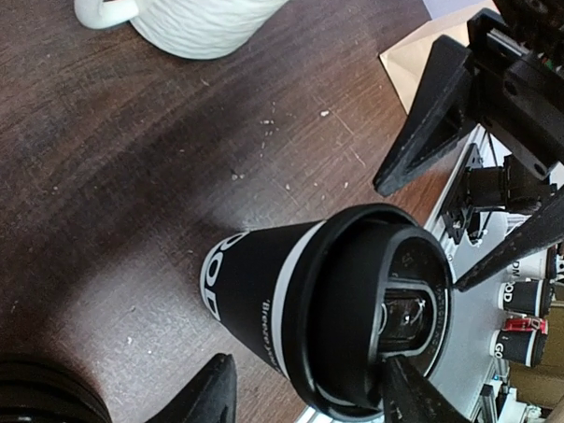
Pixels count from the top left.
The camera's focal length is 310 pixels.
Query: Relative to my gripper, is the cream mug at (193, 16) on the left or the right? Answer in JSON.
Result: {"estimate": "left"}
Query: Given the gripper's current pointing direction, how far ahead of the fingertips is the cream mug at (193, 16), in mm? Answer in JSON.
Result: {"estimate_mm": 102}
